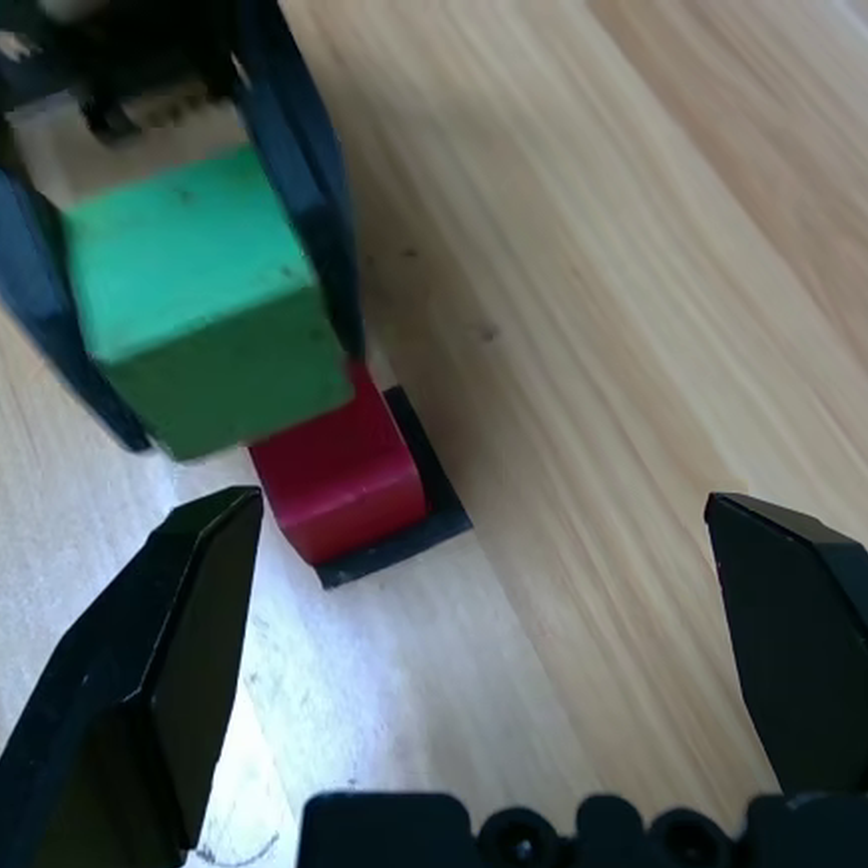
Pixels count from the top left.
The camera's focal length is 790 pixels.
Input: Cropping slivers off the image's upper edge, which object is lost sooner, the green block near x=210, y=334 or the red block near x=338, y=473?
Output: the green block
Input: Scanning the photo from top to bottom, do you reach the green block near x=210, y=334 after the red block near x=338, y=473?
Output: no
